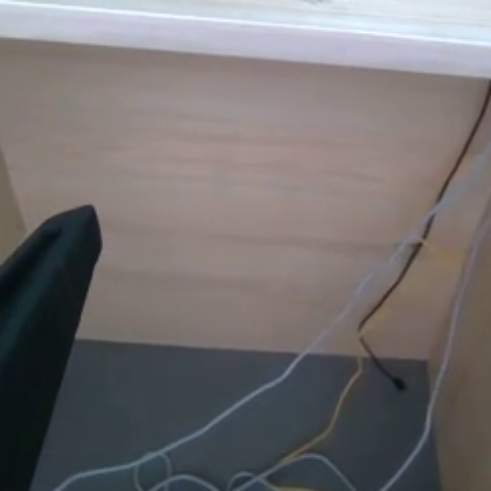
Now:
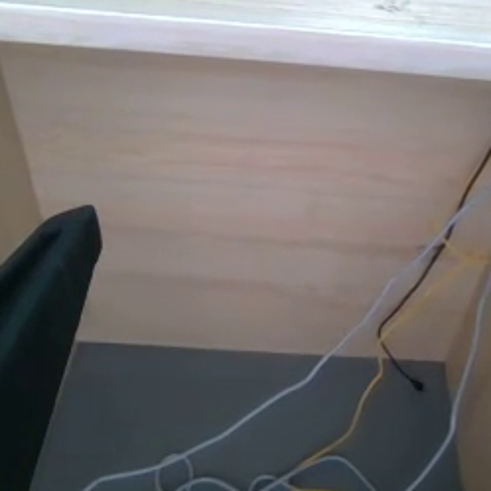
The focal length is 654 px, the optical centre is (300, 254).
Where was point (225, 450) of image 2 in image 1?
[204, 447]
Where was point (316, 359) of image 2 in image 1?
[292, 357]
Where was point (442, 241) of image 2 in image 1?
[419, 239]
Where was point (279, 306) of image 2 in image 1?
[258, 304]
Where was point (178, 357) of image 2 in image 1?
[159, 355]
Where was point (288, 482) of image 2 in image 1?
[267, 479]
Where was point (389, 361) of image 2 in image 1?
[369, 360]
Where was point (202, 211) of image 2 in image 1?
[179, 209]
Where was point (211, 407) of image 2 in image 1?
[191, 404]
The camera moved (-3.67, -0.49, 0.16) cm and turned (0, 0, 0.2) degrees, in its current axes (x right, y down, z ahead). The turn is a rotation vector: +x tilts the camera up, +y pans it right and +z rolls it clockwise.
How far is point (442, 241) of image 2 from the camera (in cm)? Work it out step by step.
Same point in image 1: (419, 239)
Lens distortion: small
Corrected for the turn = (419, 239) rotated by (0, 0, -0.2) degrees = (419, 239)
Shift in x = 419 − 442 = -23 px
Pixels from centre = 419 − 300 = 119 px
Depth = (focal length × move right − pixels from centre × move ahead) / shift = (654 × (-3.67) − 119 × 0.16) / (-23) = (-2400.18 − 19.04) / (-23) = -2419.22 / (-23) = 105.2 cm
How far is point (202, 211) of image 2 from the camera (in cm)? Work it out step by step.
Same point in image 1: (179, 209)
Lens distortion: small
Corrected for the turn = (179, 209) rotated by (0, 0, -0.2) degrees = (179, 209)
Shift in x = 179 − 202 = -23 px
Pixels from centre = 179 − 300 = -121 px
Depth = (focal length × move right − pixels from centre × move ahead) / shift = (654 × (-3.67) − (-121) × 0.16) / (-23) = (-2400.18 − (-19.36)) / (-23) = -2380.82 / (-23) = 103.5 cm
